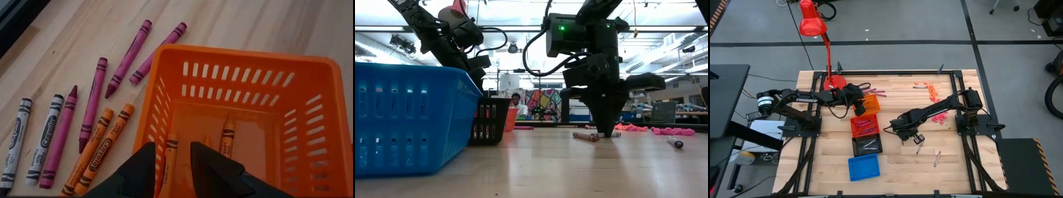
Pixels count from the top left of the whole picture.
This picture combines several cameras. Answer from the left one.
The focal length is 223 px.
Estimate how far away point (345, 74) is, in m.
0.191
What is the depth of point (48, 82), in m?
0.214
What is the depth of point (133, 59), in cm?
21.3
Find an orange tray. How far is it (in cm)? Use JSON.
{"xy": [309, 92], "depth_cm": 14.5}
